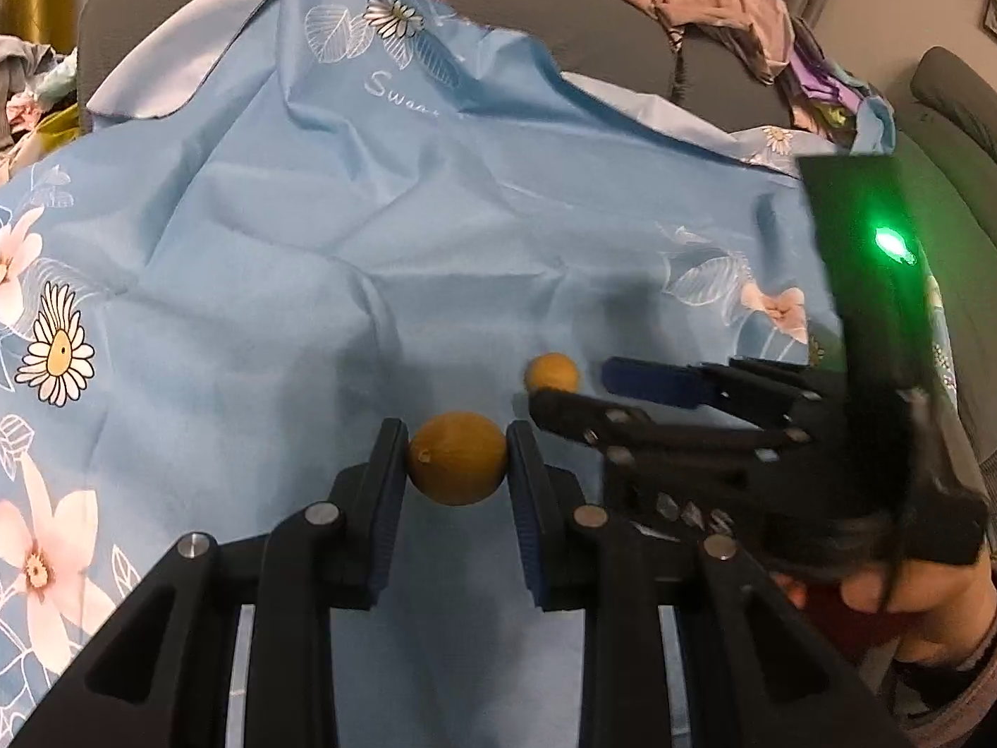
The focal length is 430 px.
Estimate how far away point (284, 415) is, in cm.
15.3
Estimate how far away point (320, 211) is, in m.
0.259
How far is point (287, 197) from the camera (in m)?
0.262
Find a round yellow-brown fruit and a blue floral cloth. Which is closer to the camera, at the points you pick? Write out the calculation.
Round yellow-brown fruit: pixel (457, 458), depth ≈ 10.4 cm
Blue floral cloth: pixel (320, 216), depth ≈ 25.6 cm
Comparison: 10.4 < 25.6
Closer: round yellow-brown fruit
